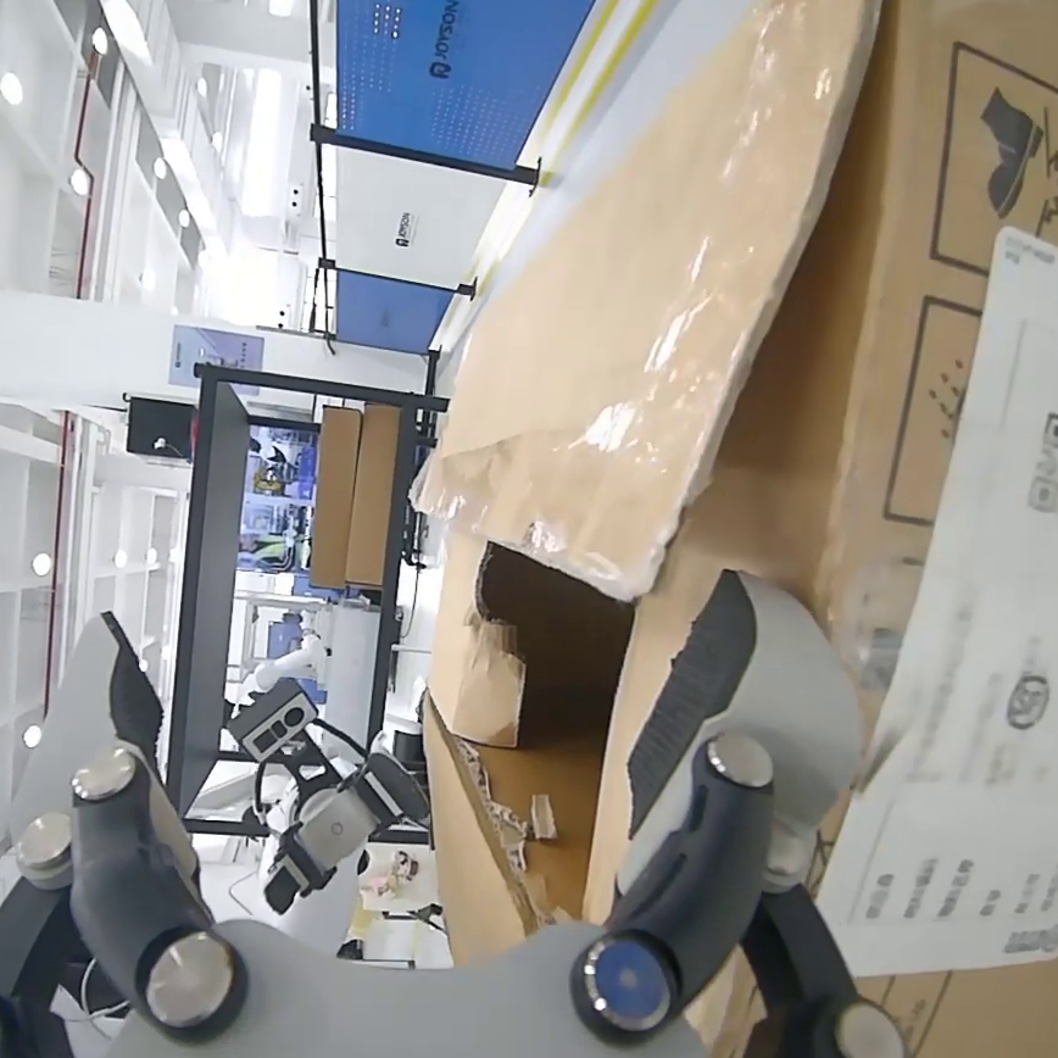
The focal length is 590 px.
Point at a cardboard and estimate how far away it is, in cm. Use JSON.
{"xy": [338, 427], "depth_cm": 97.5}
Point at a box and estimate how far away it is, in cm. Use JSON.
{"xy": [820, 489], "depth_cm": 10.0}
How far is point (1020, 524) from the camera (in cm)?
10.1
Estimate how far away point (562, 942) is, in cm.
6.2
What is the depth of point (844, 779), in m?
0.076
